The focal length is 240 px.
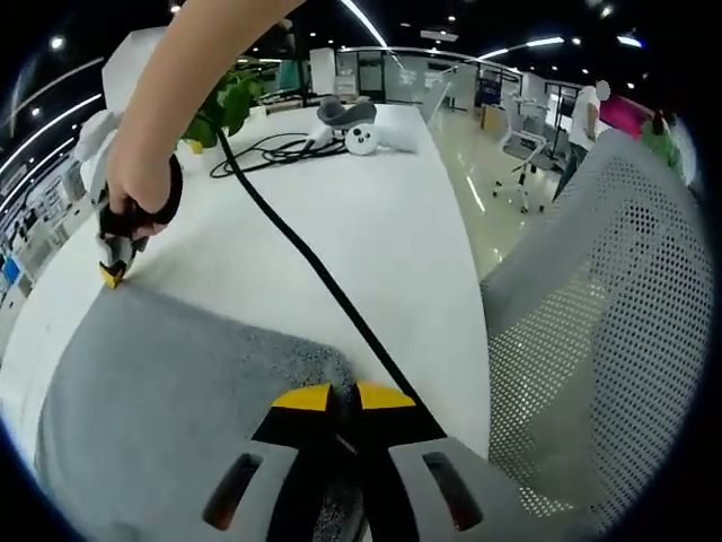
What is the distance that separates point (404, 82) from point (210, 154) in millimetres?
6066

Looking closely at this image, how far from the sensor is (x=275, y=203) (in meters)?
0.286

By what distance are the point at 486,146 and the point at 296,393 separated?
180.52 inches

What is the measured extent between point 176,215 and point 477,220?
197.2cm

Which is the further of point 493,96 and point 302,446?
point 493,96

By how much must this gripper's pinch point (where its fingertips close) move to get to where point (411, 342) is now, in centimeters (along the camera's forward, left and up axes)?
(2.2, -4.0, 0.7)

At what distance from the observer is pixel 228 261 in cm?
21.1

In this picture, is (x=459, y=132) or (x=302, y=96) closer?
(x=302, y=96)

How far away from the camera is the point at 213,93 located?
0.330 m

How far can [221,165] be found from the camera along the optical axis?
0.453 m

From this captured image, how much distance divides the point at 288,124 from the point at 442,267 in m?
0.871

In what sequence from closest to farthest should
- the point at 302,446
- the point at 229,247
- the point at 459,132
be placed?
the point at 302,446 < the point at 229,247 < the point at 459,132

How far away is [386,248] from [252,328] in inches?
5.15

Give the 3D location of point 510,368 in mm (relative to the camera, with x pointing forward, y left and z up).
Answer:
(125, -104, -62)

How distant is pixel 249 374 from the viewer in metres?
0.121

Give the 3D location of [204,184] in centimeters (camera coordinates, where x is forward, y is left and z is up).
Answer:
(37.9, 29.0, 17.5)

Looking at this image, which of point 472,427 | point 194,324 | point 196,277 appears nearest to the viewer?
point 472,427

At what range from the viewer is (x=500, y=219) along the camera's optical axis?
1.733 meters

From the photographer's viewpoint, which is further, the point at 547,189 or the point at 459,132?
the point at 459,132

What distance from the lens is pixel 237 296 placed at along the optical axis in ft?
0.586

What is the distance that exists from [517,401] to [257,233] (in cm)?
27.3

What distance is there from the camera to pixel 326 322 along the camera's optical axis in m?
0.160

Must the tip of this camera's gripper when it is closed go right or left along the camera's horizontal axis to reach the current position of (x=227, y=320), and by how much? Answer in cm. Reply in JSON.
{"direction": "left", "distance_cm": 8.6}

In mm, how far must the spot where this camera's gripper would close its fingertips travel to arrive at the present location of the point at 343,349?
22

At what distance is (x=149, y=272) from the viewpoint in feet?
0.677

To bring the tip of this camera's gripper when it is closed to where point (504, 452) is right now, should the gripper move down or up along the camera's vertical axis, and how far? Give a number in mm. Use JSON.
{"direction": "down", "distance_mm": 53}

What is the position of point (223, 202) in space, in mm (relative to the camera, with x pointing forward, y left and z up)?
(306, 191, 106)
